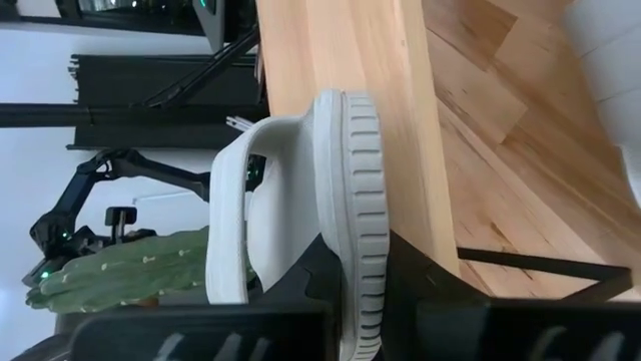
Q: Of point <30, 186> and point <607, 130>, which sits deeper in the scene? Reply in plain English.
A: The more distant is point <30, 186>.
Q: From where this photo was taken, how far away is point <519, 274>? Measure in cm. Reply in plain English.
A: About 25.5 centimeters from the camera.
Q: I want to know how far point <344, 50> is from the camera. Measure in cm. Reply in plain English.
A: Roughly 17.8 centimeters.
Q: Point <81, 160> or point <172, 34>, which one's closer? Reply in plain English.
A: Point <81, 160>, it seems.
Q: distance from camera to point <590, 286>? Measure in cm. Reply in plain English.
A: Close to 21.0 centimeters.
